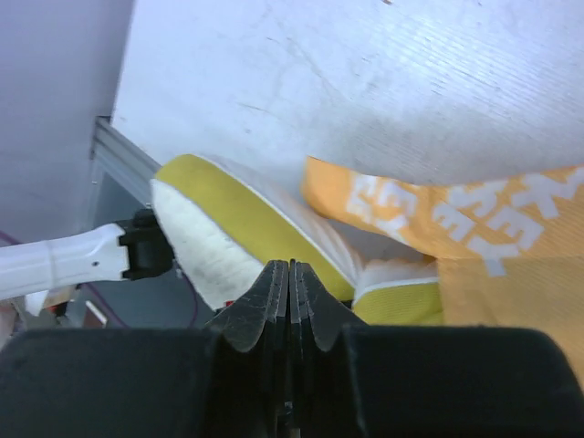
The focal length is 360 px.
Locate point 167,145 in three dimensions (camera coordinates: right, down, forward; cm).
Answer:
(-20.3, -11.9, 59.2)

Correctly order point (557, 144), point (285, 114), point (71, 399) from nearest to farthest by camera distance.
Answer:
point (71, 399) < point (557, 144) < point (285, 114)

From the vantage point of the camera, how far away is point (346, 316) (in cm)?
8.6

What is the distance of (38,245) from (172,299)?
291 millimetres

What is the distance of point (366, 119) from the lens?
0.411 m

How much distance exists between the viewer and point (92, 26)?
22.68 inches

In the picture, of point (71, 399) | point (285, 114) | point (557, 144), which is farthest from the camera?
point (285, 114)

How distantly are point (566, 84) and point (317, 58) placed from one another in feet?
0.825

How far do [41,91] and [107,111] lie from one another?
0.390 ft

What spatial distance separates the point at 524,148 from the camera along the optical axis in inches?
13.31

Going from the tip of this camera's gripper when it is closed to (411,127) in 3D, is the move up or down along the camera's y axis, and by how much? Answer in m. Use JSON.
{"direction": "up", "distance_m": 0.117}

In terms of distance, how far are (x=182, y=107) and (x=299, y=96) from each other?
212 millimetres

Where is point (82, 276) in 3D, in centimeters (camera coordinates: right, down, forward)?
(-24.9, 7.0, 42.8)

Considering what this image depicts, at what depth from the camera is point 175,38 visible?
0.538m

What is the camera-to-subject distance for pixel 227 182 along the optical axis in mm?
263

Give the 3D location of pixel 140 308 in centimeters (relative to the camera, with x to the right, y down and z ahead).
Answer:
(-30.6, 18.6, 72.9)

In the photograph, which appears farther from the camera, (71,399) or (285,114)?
(285,114)

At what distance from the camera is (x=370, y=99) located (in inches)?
15.93

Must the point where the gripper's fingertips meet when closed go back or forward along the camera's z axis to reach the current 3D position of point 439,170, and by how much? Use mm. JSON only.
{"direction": "forward", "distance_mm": 232}

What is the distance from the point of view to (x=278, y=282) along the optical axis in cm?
11.2

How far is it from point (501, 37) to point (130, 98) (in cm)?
55.5

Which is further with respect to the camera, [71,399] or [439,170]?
[439,170]

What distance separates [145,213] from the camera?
0.488 metres

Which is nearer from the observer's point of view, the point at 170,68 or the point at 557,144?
the point at 557,144

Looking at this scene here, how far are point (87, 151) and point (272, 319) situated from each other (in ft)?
2.477

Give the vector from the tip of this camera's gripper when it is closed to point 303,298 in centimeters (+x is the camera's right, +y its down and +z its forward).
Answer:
(0.6, 0.3, -5.2)

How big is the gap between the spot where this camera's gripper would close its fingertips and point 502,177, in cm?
30.1
